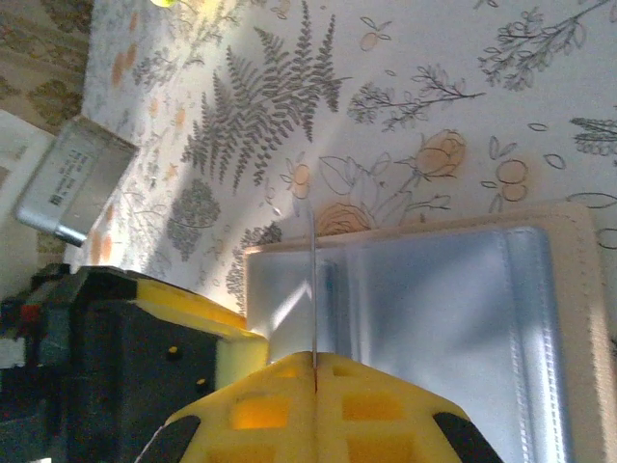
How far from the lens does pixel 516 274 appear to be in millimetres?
108

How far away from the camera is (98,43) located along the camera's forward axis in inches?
19.17

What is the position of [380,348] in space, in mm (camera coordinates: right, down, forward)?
(25, 43, 137)

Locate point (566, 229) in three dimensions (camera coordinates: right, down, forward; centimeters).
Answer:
(7.3, -0.1, 10.6)

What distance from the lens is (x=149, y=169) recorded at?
1.078 feet

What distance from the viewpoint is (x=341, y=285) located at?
15.3 cm

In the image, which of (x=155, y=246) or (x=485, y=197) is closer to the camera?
(x=485, y=197)

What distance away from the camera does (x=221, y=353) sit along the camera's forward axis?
145mm

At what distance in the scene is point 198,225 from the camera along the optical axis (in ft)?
0.847

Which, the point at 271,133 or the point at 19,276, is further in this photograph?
the point at 271,133

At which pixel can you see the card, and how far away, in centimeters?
(434, 318), 12.4 centimeters

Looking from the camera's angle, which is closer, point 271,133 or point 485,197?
point 485,197

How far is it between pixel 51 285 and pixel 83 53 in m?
0.568

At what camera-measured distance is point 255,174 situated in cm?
21.5

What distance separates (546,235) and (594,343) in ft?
0.102

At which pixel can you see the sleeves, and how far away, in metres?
(435, 288), 0.124 metres

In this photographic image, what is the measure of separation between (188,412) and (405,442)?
3.7 centimetres

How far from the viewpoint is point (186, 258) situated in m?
0.267

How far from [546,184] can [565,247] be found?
0.063 feet
